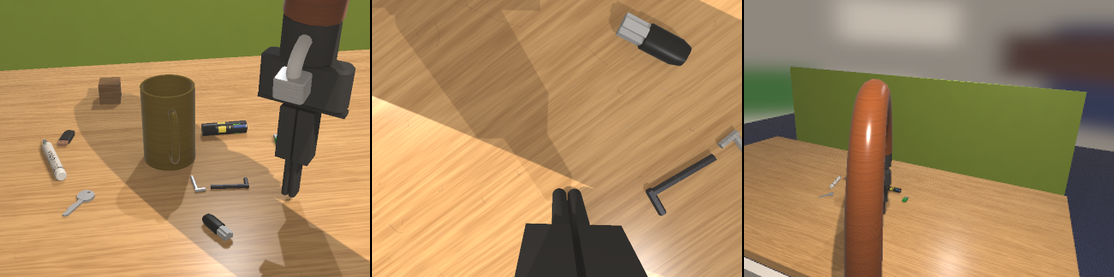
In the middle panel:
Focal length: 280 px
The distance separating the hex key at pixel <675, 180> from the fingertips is 7.0 cm.
